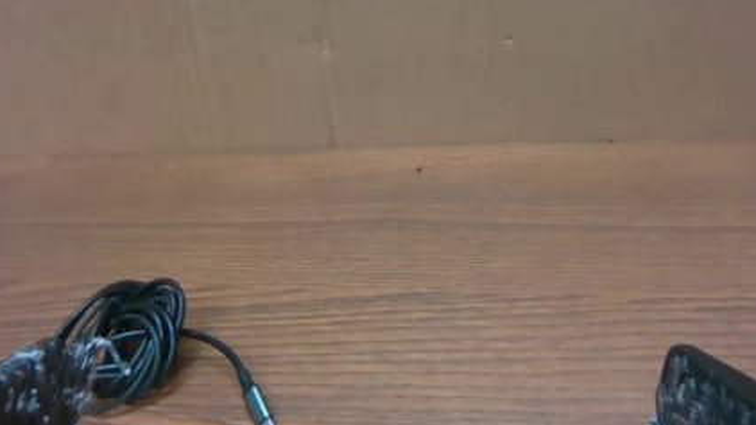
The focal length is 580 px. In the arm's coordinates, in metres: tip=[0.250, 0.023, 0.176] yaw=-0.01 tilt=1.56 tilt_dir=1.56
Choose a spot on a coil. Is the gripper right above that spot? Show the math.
Coil: pixel (129, 332)
Where the gripper would land: below the image
Offset right in the image ~ -0.168 m
Offset up in the image ~ 0.198 m
Image right, in the arm's axes = (cos(yaw), sin(yaw)) = (cos(-0.01), sin(-0.01)) = (1.000, -0.010)
Image up, in the arm's axes = (-sin(yaw), cos(yaw)) = (0.010, 1.000)
Move = offset right * image right + offset up * image up = -0.168 * (1.000, -0.010) + 0.198 * (0.010, 1.000) = (-0.166, 0.200) m
Target = tip + move = (0.250, 0.023) + (-0.166, 0.200) = (0.084, 0.223) m
Distance to move = sqrt((-0.166)**2 + 0.200**2) = 0.260 m
Lined up (within 0.02 m)? 0.260 >= 0.02, so no
